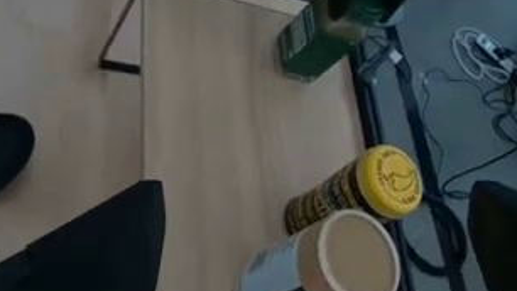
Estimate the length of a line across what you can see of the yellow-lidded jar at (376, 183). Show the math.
Physical size ≈ 9.2 cm
Opposite edges: (302, 193), (420, 178)
Size in the image = √((420 − 302)² + (193 − 178)²) = 119 px
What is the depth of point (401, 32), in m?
2.220
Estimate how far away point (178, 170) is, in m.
0.417
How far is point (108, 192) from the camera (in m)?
0.538
